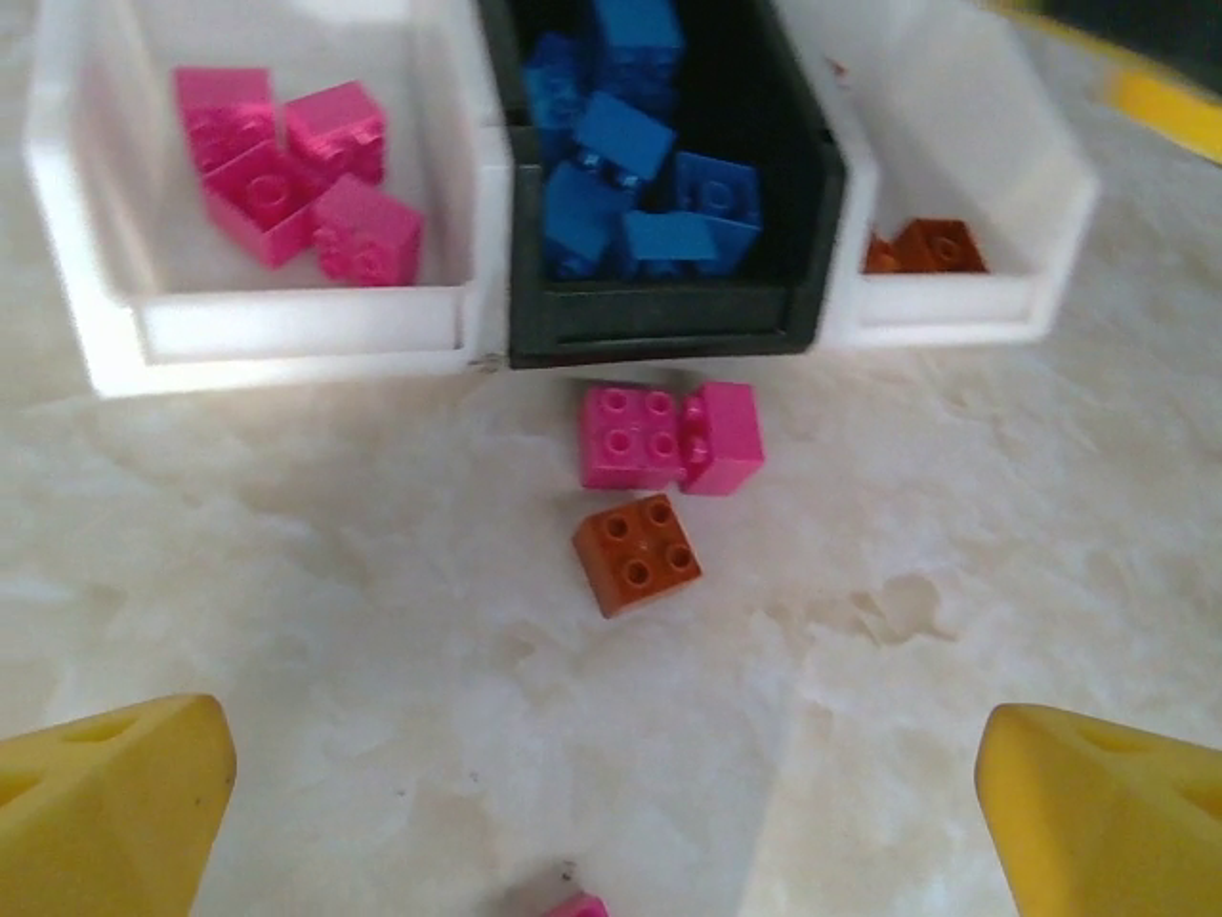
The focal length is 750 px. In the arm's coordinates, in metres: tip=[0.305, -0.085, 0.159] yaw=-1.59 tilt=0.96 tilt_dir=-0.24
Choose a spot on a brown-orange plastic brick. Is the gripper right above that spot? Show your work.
Brown-orange plastic brick: at (638, 553)
Spot straight below the gripper: (455, 798)
Gap right in the picture ~ 0.050 m
Gap up in the picture ~ 0.073 m
Picture right, in the arm's axes = (cos(yaw), sin(yaw)) = (cos(-1.59), sin(-1.59)) = (-0.019, -1.000)
Picture up, in the arm's axes = (-sin(yaw), cos(yaw)) = (1.000, -0.019)
Move = gap right * picture right + gap up * picture up = 0.050 * (-0.019, -1.000) + 0.073 * (1.000, -0.019) = (0.072, -0.051) m
Goal = tip + move = (0.305, -0.085) + (0.072, -0.051) = (0.377, -0.136) m
Distance to move = sqrt(0.072**2 + (-0.051)**2) = 0.088 m
Lined up (within 0.02 m)? 0.088 >= 0.02, so no
